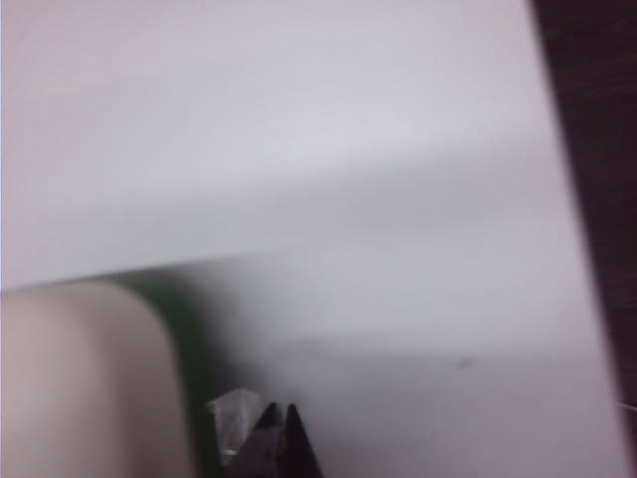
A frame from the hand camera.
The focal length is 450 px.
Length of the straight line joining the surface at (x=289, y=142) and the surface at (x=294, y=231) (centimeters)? Going straight from the surface at (x=289, y=142) to the surface at (x=294, y=231) covers 2.8 cm.
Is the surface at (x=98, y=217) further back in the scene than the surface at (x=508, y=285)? Yes
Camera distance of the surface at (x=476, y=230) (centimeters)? In camera coordinates, the surface at (x=476, y=230) has a depth of 13.0 cm.
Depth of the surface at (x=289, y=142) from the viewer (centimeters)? The camera is separated from the surface at (x=289, y=142) by 14.2 cm.
